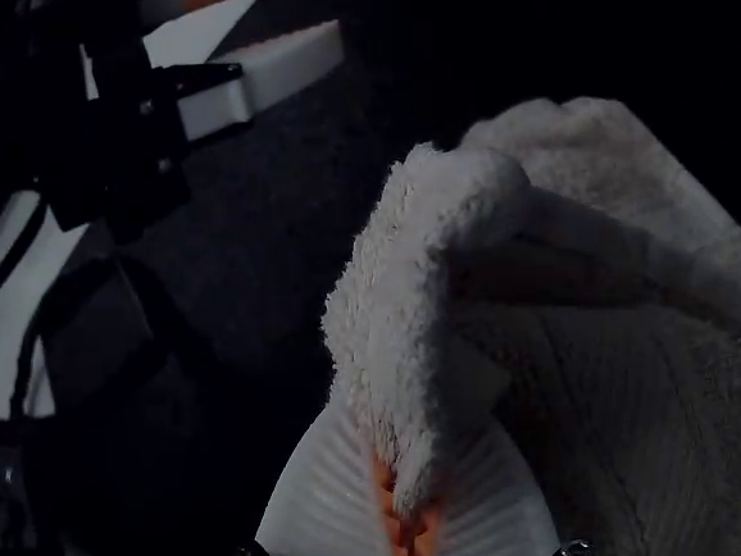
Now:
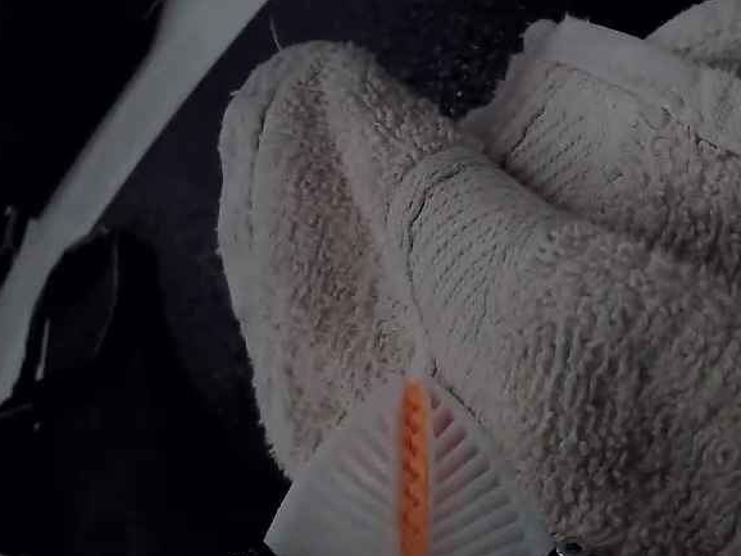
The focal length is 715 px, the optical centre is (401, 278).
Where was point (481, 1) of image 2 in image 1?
[385, 78]
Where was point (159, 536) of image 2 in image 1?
[219, 447]
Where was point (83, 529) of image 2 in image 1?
[139, 474]
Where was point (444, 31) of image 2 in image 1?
[362, 98]
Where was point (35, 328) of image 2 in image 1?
[28, 346]
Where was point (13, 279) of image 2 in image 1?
out of view
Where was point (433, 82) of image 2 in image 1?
[362, 133]
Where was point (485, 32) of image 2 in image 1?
[391, 100]
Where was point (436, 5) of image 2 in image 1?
[353, 79]
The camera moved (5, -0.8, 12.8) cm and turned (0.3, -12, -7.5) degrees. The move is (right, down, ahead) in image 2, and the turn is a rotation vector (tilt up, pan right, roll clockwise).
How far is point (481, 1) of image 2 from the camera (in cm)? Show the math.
Same point in image 1: (385, 78)
Lens distortion: too large to triangulate
Depth ≈ 19.4 cm
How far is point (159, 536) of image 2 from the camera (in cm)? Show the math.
Same point in image 1: (219, 447)
Lens distortion: too large to triangulate
Depth ≈ 20.1 cm
